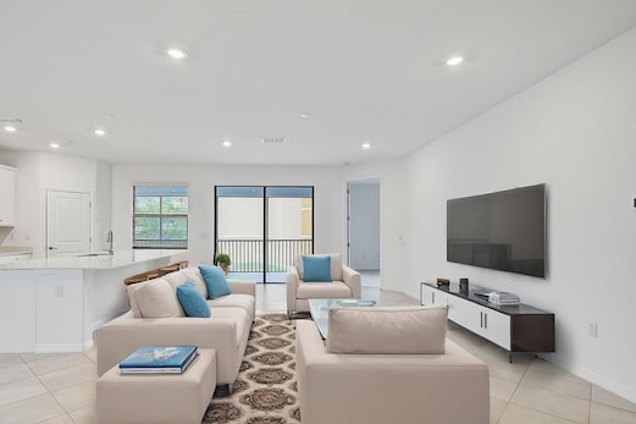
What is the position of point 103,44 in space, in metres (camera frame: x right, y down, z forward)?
(-1.68, -1.30, 2.61)

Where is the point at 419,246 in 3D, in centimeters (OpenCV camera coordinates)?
(179, 63, 625)

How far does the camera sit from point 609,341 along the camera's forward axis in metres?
2.79

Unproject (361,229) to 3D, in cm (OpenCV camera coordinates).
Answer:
(122, 51, 984)

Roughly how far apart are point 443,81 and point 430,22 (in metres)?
1.05

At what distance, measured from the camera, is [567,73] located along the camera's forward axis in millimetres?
3277

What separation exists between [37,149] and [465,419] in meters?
7.40

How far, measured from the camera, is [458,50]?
9.51 ft

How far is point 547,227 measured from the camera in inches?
134

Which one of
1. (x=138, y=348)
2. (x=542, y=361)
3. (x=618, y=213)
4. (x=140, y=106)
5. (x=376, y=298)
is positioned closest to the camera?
(x=138, y=348)

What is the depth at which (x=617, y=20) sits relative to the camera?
2622 mm

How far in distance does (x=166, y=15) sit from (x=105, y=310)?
10.4ft

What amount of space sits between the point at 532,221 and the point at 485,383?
243 centimetres

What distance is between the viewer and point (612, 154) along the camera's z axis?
2864mm

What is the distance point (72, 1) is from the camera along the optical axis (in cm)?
213

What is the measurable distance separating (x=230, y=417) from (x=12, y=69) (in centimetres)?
350

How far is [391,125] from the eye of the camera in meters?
4.84

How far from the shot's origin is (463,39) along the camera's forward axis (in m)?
2.74

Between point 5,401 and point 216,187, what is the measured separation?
5591 millimetres

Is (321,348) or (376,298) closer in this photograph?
(321,348)

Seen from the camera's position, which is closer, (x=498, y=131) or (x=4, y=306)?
(x=4, y=306)

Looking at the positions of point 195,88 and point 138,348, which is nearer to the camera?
point 138,348

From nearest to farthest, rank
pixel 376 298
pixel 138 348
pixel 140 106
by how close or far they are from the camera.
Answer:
1. pixel 138 348
2. pixel 140 106
3. pixel 376 298
